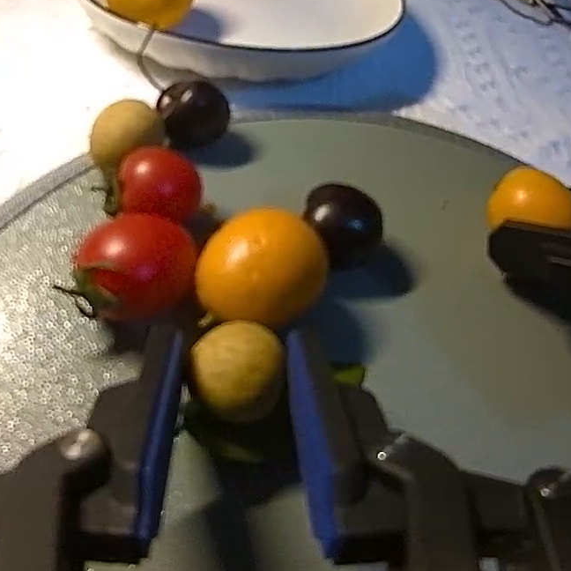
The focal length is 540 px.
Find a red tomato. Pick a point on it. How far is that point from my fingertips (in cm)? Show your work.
Where the fingertips would meet: at (230, 352), depth ≈ 13.1 cm
Red tomato: at (135, 263), depth ≈ 13.4 cm
Ahead = object depth - fingertip depth = 13.4 - 13.1 = 0.3 cm
Right of the fingertips ≈ -2.4 cm
Down from the fingertips ≈ -2.2 cm
Distance = √(ahead² + right² + down²) = √(0.3² + (-2.4)² + (-2.2)²) = 3.3 cm
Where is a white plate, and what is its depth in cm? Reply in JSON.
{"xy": [325, 9], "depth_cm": 29.3}
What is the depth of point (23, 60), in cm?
23.4
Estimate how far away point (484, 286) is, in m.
0.17
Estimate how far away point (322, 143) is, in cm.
21.3
